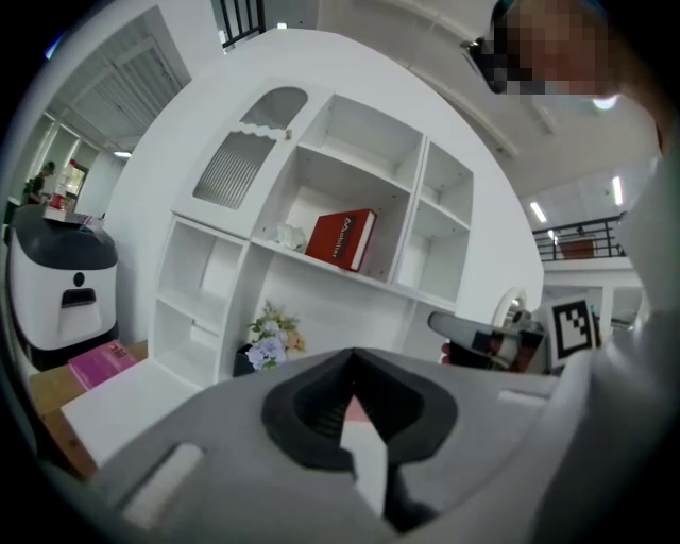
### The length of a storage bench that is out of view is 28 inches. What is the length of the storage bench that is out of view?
The storage bench is 28 inches long.

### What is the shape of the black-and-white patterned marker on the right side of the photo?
The marker is roughly square.

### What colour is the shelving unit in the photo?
White

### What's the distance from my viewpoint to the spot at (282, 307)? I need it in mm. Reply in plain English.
Maybe 634 millimetres.

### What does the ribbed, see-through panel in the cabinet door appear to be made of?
Glass or clear plastic

